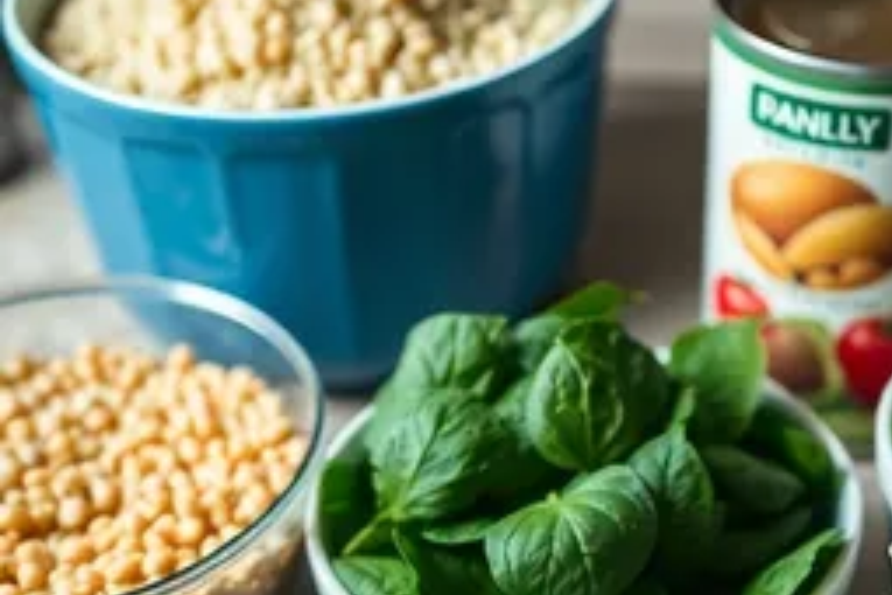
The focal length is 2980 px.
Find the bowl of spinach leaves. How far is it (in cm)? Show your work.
Position in the image: (589, 530)
Edge pixels: (323, 481), (848, 579)
Apparent span = sqrt((848 - 323)^2 + (579 - 481)^2) = 534 px
Physical span: about 13.8 cm
Distance = focal length * physical span / apparent span = 2980 * 13.8 / 534 = 77.0 cm
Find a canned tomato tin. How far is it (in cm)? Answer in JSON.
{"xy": [851, 155], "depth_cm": 83.3}
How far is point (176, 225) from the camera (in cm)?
88.6
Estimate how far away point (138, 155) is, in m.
0.87
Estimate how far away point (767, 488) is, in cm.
79.1
